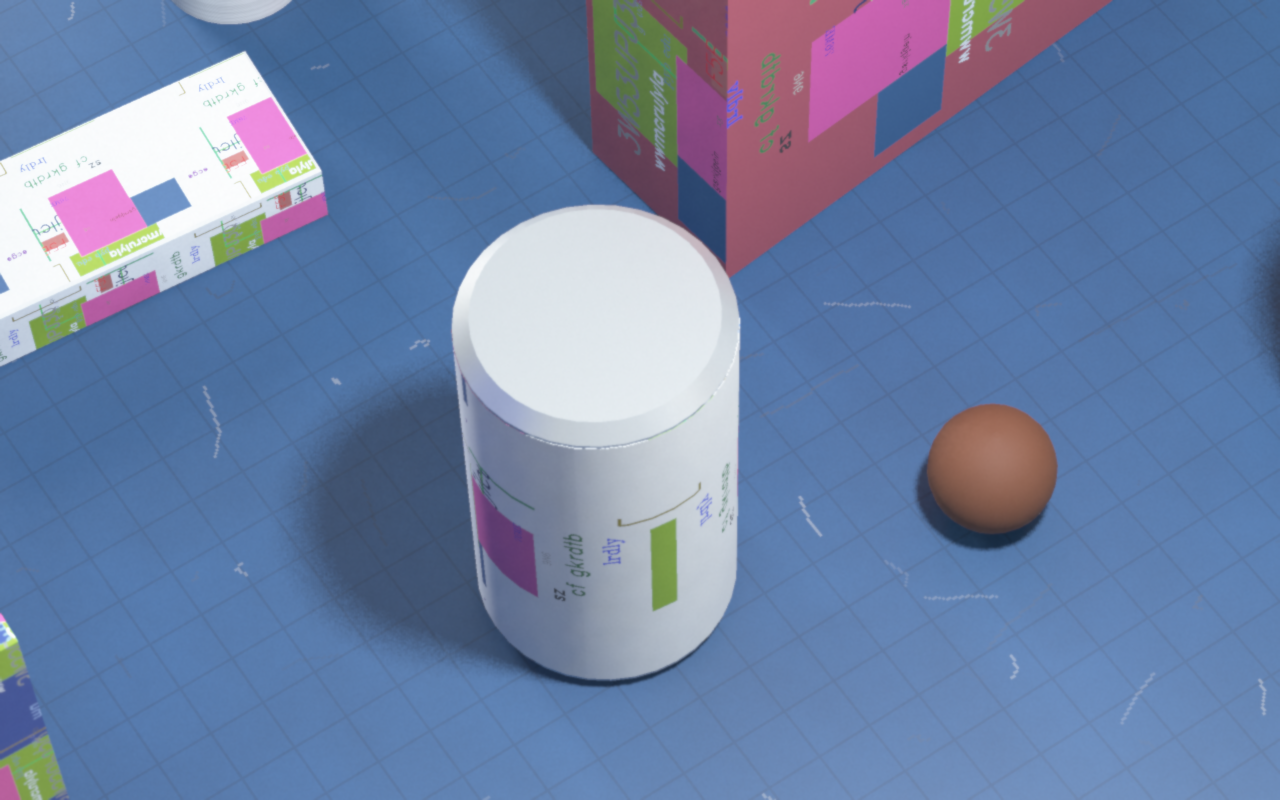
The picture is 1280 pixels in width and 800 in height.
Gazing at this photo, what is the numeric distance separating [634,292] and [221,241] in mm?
182

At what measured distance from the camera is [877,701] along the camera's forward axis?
0.961 m

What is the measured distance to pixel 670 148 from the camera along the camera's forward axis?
1005 millimetres

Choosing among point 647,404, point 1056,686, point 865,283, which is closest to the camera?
point 647,404

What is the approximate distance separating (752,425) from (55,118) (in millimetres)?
216

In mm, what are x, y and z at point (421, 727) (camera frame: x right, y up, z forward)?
(-55, -82, 960)

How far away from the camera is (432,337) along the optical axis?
1020 millimetres

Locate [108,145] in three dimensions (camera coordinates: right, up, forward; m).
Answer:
(-0.142, 0.068, 1.028)

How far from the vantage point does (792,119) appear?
3.247 ft

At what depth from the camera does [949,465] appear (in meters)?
0.966

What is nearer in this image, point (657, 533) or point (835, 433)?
point (657, 533)

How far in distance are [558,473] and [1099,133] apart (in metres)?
0.244

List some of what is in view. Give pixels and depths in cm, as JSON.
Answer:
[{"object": "can", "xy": [600, 438], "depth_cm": 86.4}]

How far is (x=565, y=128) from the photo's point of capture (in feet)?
3.462

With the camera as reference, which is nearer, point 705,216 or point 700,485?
point 700,485

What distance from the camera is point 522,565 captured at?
92.3 cm

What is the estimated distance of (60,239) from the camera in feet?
3.320

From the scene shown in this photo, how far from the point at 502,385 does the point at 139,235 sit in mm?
180
